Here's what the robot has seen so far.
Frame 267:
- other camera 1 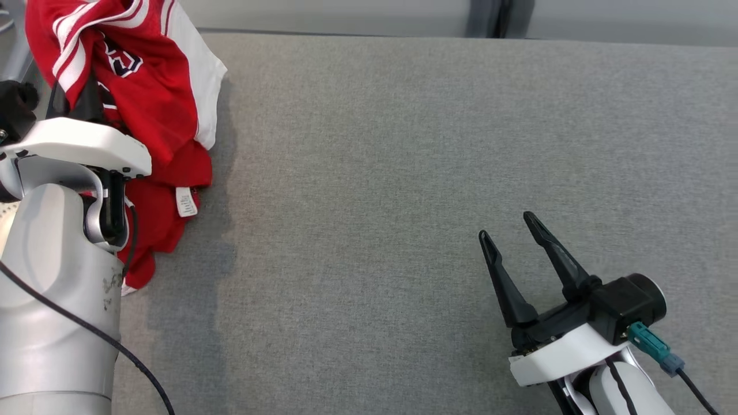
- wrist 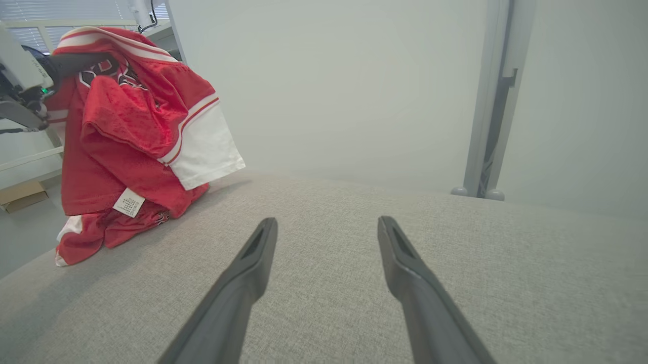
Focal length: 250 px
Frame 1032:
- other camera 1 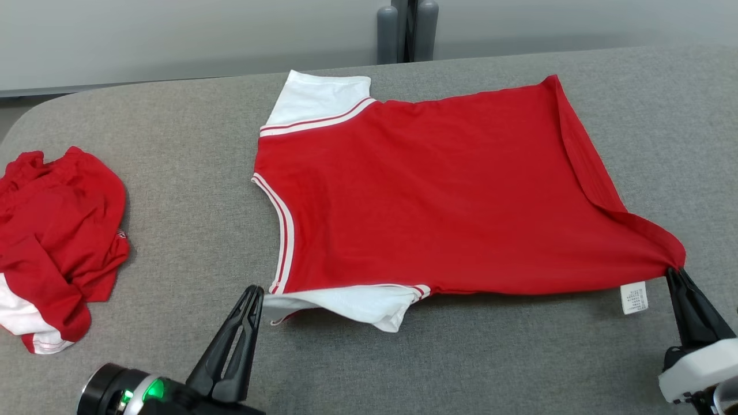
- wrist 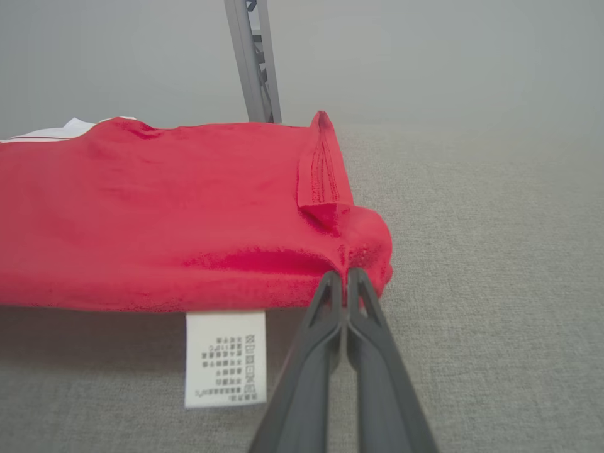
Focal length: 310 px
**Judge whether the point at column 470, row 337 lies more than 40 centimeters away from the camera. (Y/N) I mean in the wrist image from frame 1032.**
N.

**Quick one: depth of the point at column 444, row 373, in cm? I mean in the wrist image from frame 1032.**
About 13.2 centimeters.

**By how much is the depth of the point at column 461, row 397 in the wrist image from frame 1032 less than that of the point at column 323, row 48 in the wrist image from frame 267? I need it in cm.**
50.1 centimeters.

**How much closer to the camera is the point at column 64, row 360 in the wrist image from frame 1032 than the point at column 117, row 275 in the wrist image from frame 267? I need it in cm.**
10.6 centimeters.

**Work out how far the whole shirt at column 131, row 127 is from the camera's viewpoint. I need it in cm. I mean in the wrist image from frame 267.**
About 28.6 centimeters.

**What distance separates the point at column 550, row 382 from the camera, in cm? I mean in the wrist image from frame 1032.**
About 12.3 centimeters.

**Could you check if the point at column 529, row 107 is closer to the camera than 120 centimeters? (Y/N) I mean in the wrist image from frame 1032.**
Y.

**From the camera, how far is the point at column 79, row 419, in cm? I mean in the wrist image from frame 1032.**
About 13.7 centimeters.

